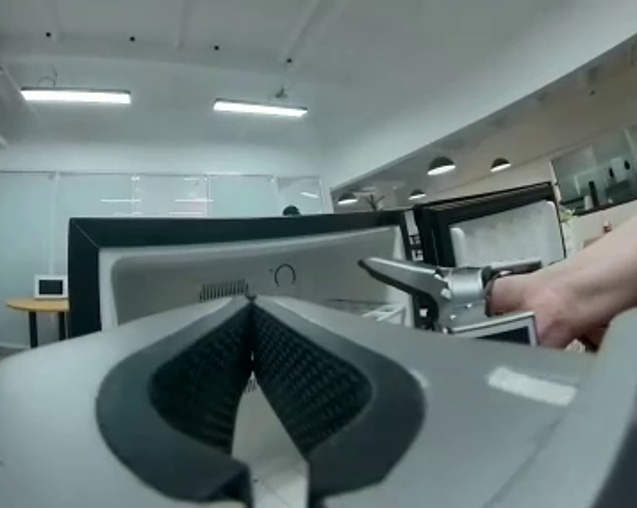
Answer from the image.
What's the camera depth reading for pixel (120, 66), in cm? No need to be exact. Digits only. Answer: 240
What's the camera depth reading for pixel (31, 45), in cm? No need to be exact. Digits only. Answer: 143
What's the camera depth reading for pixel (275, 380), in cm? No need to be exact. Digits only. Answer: 11
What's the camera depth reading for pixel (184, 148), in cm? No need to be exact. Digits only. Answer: 397
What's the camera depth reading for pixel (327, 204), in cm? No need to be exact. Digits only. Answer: 560
